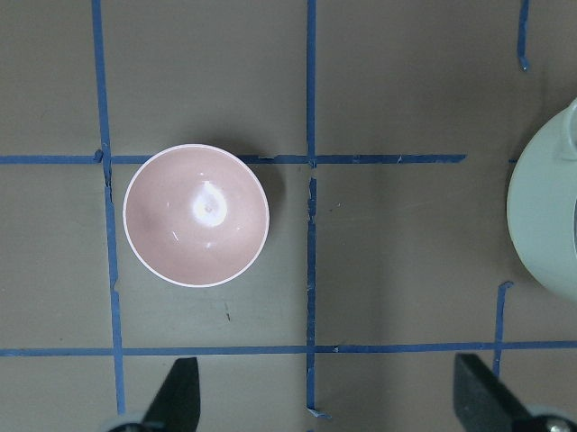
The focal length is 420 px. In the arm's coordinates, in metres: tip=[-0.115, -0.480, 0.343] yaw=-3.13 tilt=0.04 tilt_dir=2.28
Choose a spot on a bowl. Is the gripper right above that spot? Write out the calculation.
Bowl: at (195, 211)
Going straight down, the gripper lands at: (294, 226)
Offset right in the picture ≈ -0.117 m
Offset up in the picture ≈ 0.020 m
Picture right, in the arm's axes = (cos(yaw), sin(yaw)) = (cos(-3.13), sin(-3.13)) = (-1.000, -0.012)
Picture up, in the arm's axes = (-sin(yaw), cos(yaw)) = (0.012, -1.000)
Move = offset right * picture right + offset up * picture up = -0.117 * (-1.000, -0.012) + 0.020 * (0.012, -1.000) = (0.117, -0.019) m
Target = tip + move = (-0.115, -0.480) + (0.117, -0.019) = (0.002, -0.499) m
Length of the move = sqrt(0.117^2 + (-0.019)^2) = 0.119 m
Lined up (within 0.02 m)? 0.119 >= 0.02, so no
